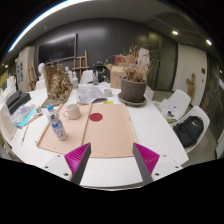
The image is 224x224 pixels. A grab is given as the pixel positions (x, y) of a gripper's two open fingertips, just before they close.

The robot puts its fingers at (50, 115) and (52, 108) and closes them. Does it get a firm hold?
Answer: Yes

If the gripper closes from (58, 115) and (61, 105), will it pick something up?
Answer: No

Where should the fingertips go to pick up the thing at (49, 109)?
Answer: [[45, 116], [58, 107]]

